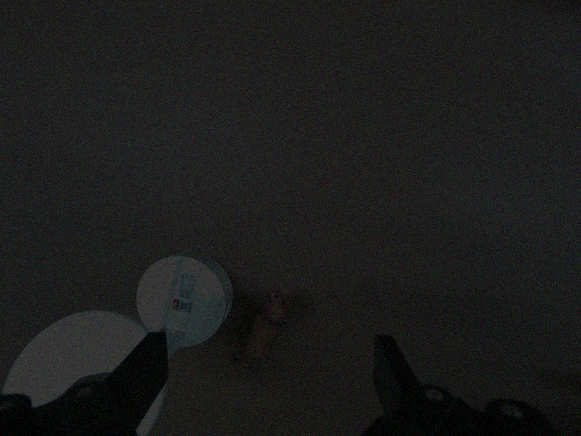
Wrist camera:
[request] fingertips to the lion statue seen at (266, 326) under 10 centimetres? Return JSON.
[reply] {"result": false}
